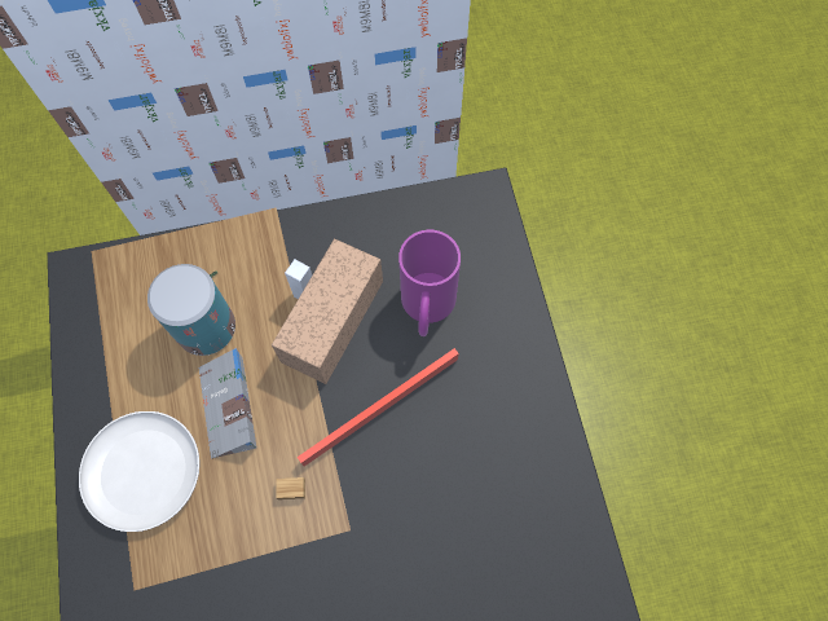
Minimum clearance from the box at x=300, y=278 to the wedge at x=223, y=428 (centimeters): 10 cm
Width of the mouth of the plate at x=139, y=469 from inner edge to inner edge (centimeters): 13 cm
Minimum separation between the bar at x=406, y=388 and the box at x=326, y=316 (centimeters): 6 cm
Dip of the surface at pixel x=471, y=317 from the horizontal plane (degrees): 0°
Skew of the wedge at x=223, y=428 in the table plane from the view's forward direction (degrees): 12°
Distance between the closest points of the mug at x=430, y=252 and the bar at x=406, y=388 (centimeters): 3 cm
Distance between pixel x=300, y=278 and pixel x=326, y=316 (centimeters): 5 cm
